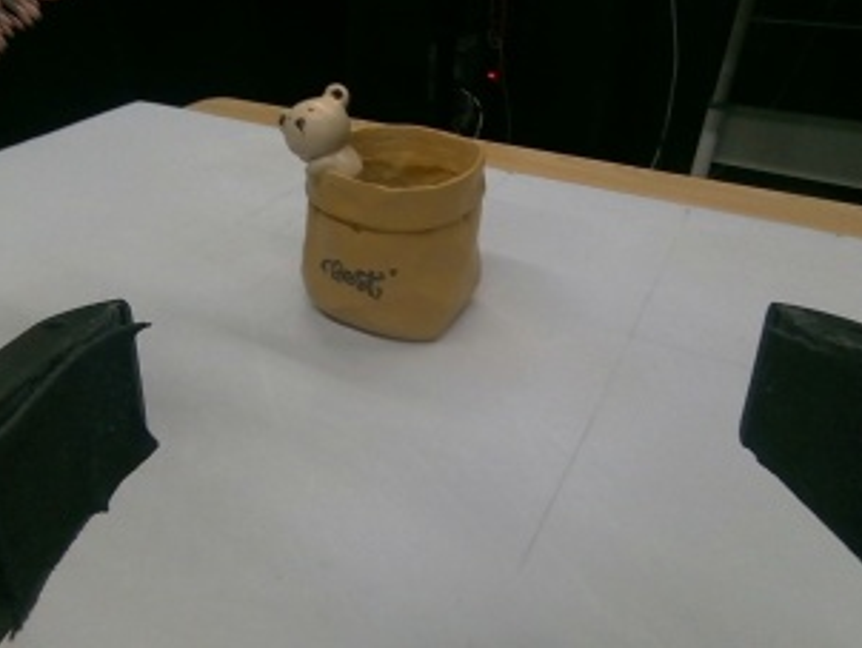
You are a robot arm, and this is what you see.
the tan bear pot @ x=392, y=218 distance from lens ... 0.245 metres.
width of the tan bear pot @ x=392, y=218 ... 0.075 metres.
